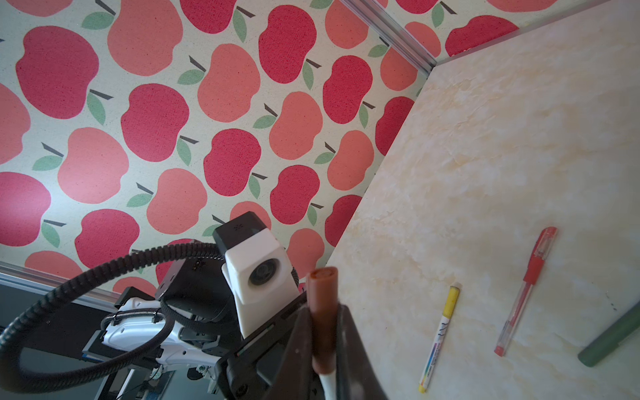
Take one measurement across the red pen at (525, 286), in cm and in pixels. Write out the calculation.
Real span ≈ 15.3 cm
Endpoints: (496, 354), (551, 226)
Span in pixels = √((551 - 496)² + (354 - 226)²) = 139 px
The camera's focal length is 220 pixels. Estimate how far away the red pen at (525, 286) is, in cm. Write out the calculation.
Depth = focal length × real span / span in pixels = 220 × 15.3 / 139 = 24.2 cm
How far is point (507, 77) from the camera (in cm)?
41.4
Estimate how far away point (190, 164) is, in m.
0.614
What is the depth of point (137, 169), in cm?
58.6
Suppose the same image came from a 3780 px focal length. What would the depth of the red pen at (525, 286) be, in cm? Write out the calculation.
Depth = focal length × real span / span in pixels = 3780 × 15.3 / 139 = 416.1 cm
